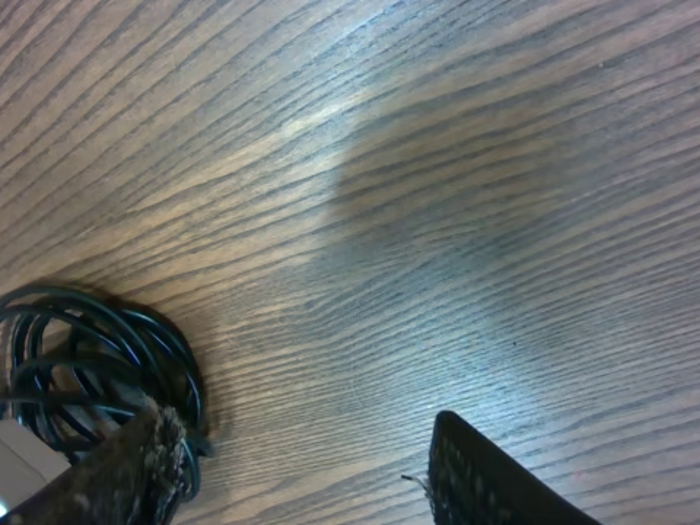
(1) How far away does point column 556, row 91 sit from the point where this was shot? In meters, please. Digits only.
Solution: 0.170
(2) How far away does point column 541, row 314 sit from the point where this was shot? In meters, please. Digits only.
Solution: 0.200
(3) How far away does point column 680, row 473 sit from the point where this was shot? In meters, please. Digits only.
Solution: 0.218
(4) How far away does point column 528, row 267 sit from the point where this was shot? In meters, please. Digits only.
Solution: 0.194
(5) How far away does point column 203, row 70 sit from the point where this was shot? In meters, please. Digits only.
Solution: 0.183
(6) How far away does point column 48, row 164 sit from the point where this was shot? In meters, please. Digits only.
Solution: 0.208
